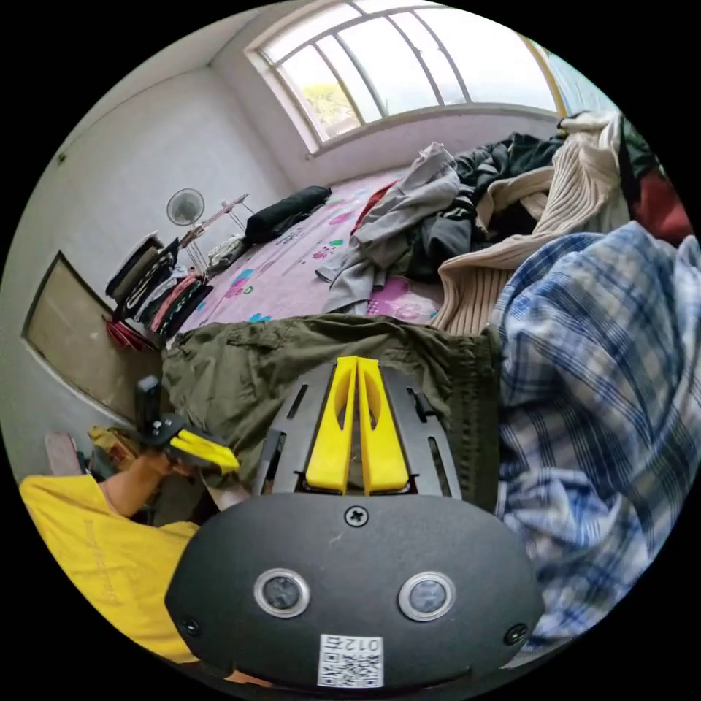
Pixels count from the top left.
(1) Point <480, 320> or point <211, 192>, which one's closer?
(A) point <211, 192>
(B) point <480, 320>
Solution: B
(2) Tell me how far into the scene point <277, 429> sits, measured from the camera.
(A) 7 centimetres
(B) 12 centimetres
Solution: A
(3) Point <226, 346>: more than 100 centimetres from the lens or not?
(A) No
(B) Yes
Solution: A
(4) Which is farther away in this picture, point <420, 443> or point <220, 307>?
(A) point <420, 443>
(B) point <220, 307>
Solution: B
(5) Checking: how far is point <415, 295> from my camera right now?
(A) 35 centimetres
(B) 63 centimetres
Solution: A
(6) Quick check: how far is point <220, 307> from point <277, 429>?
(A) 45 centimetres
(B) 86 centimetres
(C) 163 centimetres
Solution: B
